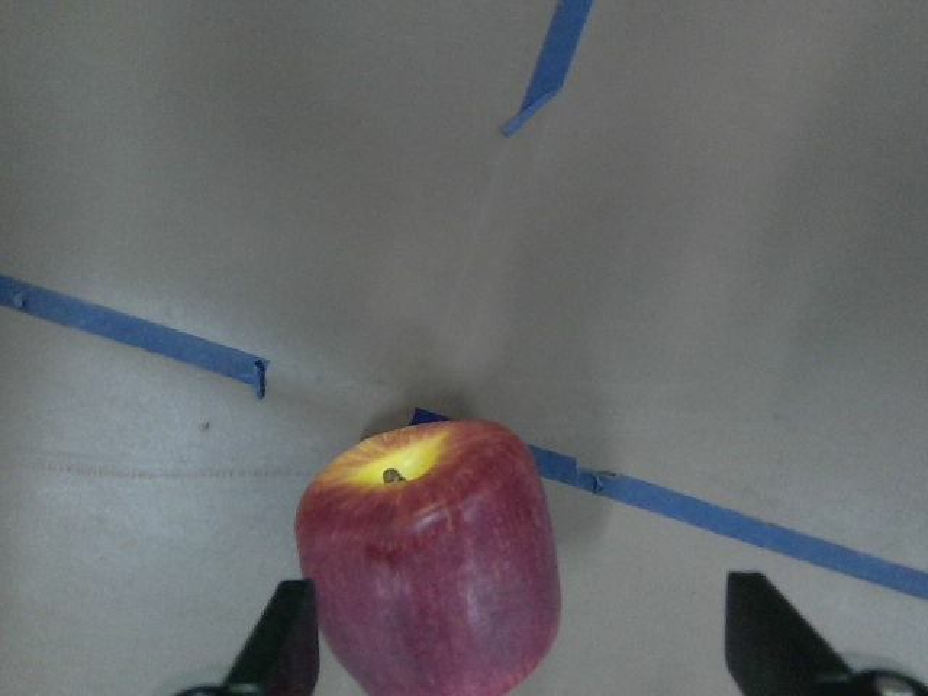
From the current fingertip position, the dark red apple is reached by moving 2.2 centimetres left, 0.9 centimetres up and 0.9 centimetres forward.
